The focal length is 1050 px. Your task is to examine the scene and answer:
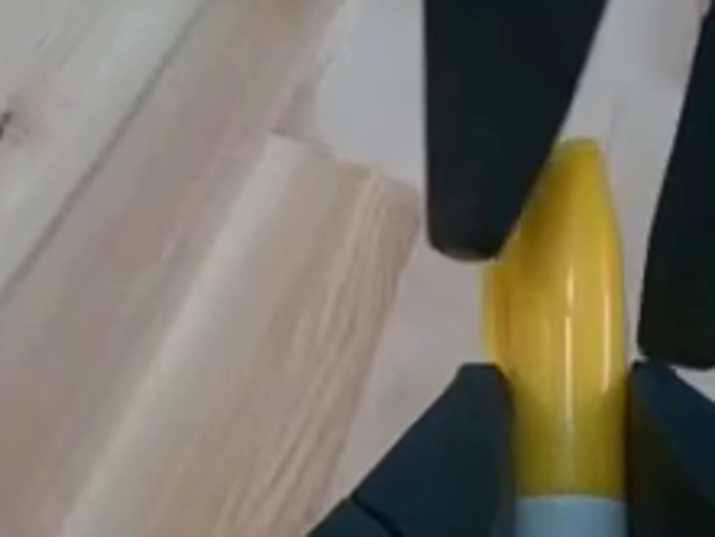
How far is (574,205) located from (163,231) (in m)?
0.157

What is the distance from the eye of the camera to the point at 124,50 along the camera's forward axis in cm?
28.8

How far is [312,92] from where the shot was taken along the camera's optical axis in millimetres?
292

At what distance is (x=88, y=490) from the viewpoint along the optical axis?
0.209 m

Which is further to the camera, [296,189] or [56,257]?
[296,189]

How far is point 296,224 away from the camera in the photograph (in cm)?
26.1

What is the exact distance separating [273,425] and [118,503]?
3.5cm

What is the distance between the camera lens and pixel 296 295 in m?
0.247

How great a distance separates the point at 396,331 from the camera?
0.806ft

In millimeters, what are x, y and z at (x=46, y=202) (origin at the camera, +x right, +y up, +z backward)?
(-71, 16, -251)

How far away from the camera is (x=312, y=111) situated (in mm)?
288

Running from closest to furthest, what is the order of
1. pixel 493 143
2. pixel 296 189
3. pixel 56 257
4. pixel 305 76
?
pixel 493 143 → pixel 56 257 → pixel 296 189 → pixel 305 76

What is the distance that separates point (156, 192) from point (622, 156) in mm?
133

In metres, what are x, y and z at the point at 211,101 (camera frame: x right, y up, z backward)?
(-0.038, 0.044, -0.282)

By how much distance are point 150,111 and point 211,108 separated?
0.62 inches

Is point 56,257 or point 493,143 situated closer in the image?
point 493,143

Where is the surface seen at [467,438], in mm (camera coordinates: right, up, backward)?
(9, -14, -86)

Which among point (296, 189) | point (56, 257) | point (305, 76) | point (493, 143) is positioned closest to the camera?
point (493, 143)

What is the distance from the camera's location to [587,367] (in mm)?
103

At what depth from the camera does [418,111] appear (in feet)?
0.967

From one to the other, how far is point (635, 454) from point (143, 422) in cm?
14.5
